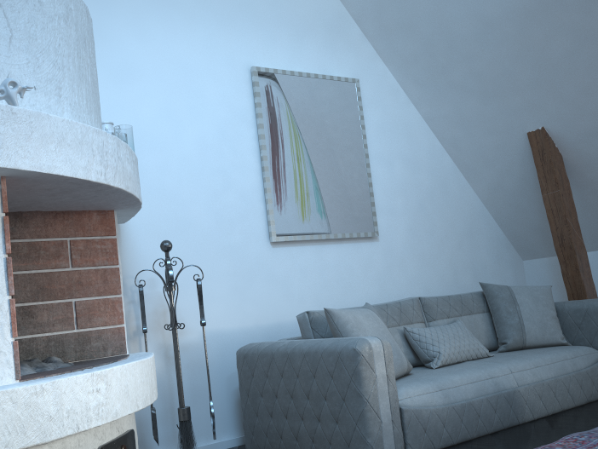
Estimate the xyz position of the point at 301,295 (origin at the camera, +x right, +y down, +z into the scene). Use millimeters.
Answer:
(19, 473, 5052)

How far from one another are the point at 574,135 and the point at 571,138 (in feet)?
0.14

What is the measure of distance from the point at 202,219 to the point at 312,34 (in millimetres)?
1714

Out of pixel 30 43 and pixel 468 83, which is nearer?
pixel 30 43

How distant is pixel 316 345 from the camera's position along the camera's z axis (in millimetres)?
3848

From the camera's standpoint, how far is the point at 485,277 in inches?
246

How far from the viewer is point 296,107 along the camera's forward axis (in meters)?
5.23

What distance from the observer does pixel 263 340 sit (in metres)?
4.81

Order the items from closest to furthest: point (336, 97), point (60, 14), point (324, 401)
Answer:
1. point (60, 14)
2. point (324, 401)
3. point (336, 97)

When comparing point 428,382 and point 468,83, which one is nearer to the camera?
point 428,382

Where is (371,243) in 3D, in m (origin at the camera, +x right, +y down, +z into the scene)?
(0.53, 0.14, 5.52)

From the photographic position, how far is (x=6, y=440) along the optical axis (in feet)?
7.73

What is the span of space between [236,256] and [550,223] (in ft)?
7.91

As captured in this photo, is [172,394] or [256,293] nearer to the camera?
[172,394]

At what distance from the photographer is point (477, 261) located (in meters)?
6.22

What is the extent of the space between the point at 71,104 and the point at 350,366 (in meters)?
1.74

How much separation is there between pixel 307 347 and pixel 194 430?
1.02 m

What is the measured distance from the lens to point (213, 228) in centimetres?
470

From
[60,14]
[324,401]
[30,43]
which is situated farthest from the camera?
[324,401]

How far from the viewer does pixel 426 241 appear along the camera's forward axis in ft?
19.3

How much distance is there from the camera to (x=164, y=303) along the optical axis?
4.42m

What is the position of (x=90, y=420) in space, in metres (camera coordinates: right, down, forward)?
(-0.74, 0.70, 2.68)

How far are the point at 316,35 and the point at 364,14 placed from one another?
0.45 metres
